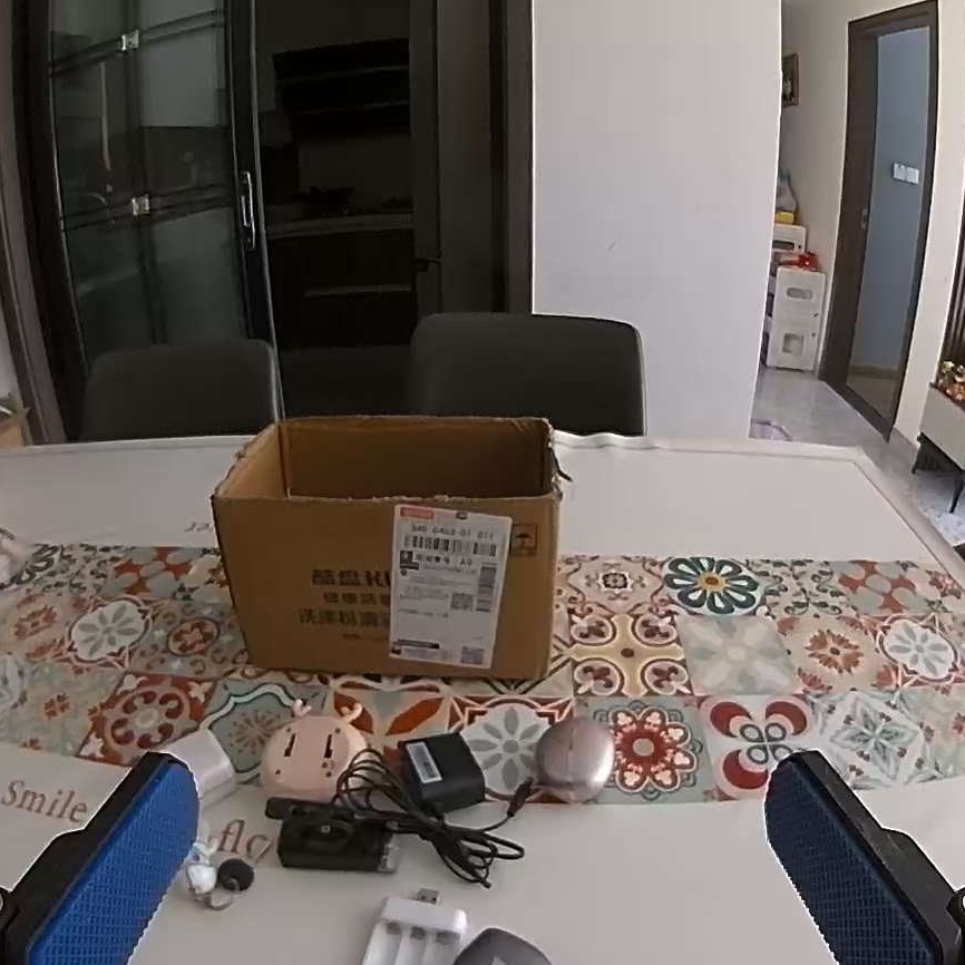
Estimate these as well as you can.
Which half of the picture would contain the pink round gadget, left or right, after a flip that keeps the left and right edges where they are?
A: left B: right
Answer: A
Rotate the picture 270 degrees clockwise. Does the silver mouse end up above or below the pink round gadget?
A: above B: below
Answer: A
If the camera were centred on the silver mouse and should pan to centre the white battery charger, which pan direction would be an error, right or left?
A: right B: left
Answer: A
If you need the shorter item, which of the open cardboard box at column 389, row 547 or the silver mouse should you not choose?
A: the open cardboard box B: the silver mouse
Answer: A
